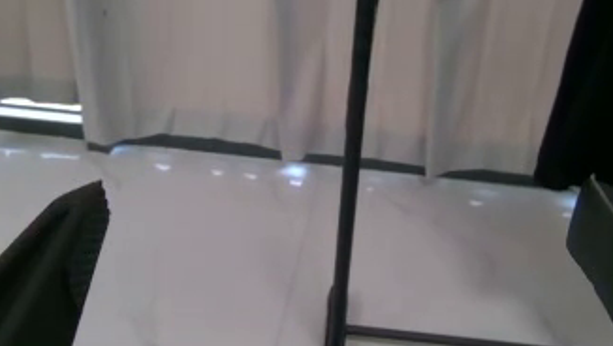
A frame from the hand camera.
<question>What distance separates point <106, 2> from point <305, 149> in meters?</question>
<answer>About 0.66 meters.</answer>
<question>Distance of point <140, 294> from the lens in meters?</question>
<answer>1.22 meters from the camera.</answer>
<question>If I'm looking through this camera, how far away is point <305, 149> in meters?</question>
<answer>Estimated at 1.76 meters.</answer>
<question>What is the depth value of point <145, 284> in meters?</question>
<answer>Roughly 1.26 meters from the viewpoint.</answer>
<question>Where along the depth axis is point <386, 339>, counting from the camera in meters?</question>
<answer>Looks like 1.14 meters.</answer>
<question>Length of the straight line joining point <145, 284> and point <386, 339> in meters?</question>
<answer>The distance is about 0.51 meters.</answer>
